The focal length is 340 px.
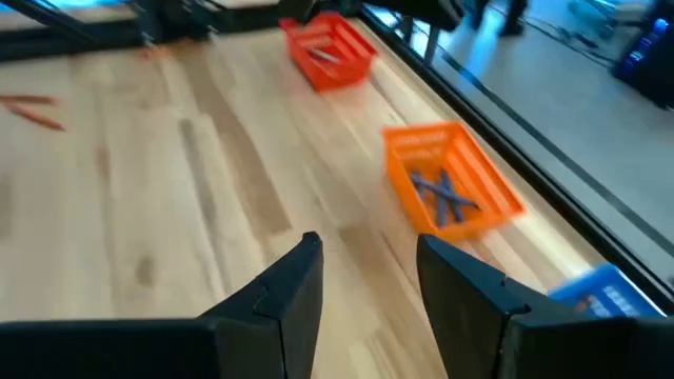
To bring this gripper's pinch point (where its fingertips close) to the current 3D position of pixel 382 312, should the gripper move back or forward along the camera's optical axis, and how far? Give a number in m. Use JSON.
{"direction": "forward", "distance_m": 0.225}

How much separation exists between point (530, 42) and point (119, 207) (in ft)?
10.382

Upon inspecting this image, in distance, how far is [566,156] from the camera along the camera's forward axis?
6.179 ft

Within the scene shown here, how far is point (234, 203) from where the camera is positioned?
0.399 m

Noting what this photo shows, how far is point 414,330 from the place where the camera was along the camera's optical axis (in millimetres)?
326

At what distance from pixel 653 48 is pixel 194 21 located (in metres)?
2.946

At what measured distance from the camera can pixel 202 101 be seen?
1.678 feet

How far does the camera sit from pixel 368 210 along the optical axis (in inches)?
16.21

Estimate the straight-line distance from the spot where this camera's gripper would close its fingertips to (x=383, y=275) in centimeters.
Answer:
26.2

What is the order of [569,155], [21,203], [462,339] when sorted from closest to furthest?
[462,339], [21,203], [569,155]

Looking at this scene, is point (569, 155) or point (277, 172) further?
point (569, 155)

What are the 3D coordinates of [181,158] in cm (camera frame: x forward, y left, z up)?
(43.6, 20.8, 3.9)

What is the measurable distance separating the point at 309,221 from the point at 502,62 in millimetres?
2596

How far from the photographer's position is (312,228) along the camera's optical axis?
15.28 inches

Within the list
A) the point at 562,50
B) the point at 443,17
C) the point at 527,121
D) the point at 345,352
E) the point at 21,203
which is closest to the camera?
the point at 443,17

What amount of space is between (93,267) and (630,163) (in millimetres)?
2442

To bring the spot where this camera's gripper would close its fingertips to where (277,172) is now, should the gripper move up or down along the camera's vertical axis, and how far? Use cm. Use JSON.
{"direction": "up", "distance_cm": 4.0}

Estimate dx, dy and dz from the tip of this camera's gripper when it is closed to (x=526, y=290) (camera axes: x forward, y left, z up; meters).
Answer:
(-0.040, -0.027, -0.002)

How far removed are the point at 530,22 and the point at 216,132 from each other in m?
3.390

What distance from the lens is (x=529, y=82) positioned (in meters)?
2.345

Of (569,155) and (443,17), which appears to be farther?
(569,155)

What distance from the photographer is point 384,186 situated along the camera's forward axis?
1.436ft

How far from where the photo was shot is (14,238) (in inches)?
13.58

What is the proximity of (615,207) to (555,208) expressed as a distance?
5.356 feet

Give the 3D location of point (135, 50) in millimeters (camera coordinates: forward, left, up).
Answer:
(580, 359, 239)

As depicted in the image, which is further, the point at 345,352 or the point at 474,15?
the point at 474,15

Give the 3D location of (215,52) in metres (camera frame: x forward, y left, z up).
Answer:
(0.600, 0.227, 0.243)
